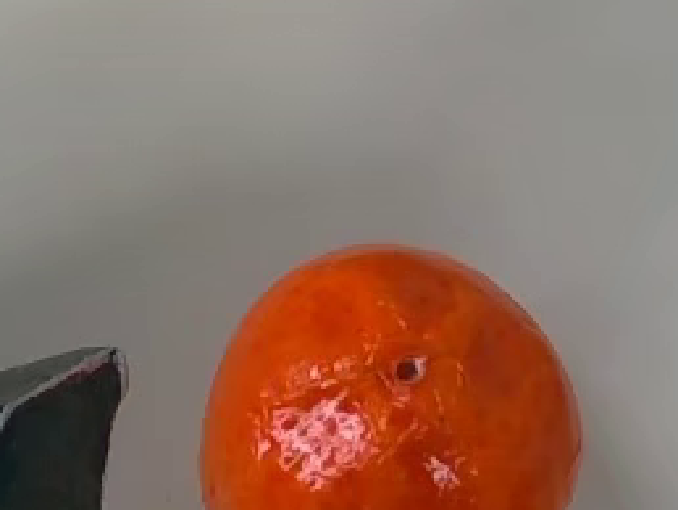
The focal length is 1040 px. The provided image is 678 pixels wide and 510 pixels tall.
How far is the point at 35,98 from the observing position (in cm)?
24.2

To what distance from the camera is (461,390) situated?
151 millimetres

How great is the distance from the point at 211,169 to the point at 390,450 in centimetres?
10.7

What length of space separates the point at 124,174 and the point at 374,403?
107 millimetres

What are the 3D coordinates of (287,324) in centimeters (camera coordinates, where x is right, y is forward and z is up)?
(-0.8, 16.1, -1.1)

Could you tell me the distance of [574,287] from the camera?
234 millimetres

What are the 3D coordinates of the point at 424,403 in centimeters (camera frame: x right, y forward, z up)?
(1.2, 14.9, -2.1)

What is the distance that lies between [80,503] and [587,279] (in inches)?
6.63

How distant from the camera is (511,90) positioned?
0.840ft

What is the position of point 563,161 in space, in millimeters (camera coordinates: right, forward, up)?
(54, 249, 22)

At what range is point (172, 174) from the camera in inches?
9.26

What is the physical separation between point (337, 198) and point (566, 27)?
82 mm

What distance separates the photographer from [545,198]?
244 millimetres

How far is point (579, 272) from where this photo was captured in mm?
236

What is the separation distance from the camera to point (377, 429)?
0.486 feet

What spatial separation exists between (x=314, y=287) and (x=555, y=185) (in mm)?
101

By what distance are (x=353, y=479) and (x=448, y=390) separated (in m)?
0.019

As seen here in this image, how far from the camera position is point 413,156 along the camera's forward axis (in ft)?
0.798
